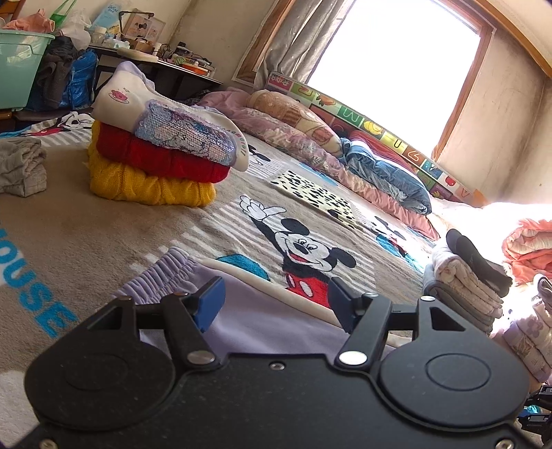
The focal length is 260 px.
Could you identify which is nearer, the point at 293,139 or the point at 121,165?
the point at 121,165

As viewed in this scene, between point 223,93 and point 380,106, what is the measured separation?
1017 mm

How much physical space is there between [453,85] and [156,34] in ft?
7.28

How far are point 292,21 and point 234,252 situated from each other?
66.94 inches

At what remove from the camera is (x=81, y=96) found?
789 mm

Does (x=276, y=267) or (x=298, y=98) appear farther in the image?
(x=298, y=98)

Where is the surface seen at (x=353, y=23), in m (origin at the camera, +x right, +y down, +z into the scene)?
(0.512, -1.352, 1.311)

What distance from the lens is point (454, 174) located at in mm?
1542

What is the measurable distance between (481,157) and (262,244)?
6.444 feet

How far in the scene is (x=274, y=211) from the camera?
51.2 cm

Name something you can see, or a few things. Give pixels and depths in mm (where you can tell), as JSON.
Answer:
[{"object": "yellow cable-knit sweater", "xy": [149, 184]}, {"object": "gathered elastic waistband", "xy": [162, 276], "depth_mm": 161}, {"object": "red knit sweater", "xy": [162, 155], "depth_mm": 285}, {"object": "beige cartoon-mouse carpet", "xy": [103, 221], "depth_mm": 236}]

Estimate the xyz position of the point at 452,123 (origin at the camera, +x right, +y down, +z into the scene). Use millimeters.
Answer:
(1241, -702, 1428)

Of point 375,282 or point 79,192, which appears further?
point 375,282

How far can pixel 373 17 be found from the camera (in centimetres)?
126.8

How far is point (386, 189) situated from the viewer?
121.4 centimetres

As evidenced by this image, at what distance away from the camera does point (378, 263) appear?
1.673ft

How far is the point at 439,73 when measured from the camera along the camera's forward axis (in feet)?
4.35

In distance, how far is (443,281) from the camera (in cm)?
46.2
